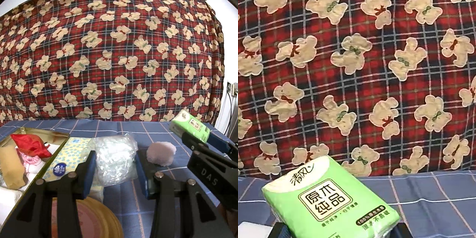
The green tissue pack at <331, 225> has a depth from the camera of 9.9 centimetres.
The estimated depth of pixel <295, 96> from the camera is 40.7 centimetres.
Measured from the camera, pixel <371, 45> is 40.7 centimetres away.
